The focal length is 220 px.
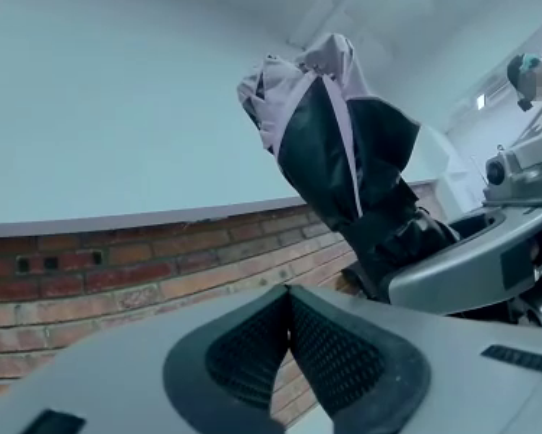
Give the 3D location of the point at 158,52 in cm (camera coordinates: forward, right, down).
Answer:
(67.5, -47.2, -63.8)

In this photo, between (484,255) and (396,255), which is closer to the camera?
(484,255)

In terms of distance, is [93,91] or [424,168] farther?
[424,168]

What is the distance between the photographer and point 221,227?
0.717 metres

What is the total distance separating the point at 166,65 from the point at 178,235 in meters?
0.641

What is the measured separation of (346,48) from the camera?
108 mm

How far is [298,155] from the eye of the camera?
0.125 meters

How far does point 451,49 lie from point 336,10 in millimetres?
1868

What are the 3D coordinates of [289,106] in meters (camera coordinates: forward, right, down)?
(0.117, 0.011, -0.065)

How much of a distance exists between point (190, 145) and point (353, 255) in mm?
849

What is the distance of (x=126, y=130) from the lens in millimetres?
515

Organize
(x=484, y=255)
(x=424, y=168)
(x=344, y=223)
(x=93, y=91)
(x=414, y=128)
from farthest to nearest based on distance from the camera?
(x=424, y=168), (x=93, y=91), (x=344, y=223), (x=414, y=128), (x=484, y=255)

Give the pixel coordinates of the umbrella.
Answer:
(336, 152)

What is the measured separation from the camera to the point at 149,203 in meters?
0.491

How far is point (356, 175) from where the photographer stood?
11.3cm

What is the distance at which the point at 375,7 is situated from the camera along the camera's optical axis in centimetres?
151.3

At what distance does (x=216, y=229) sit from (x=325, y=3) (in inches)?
78.25

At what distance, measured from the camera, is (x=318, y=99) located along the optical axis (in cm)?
11.1
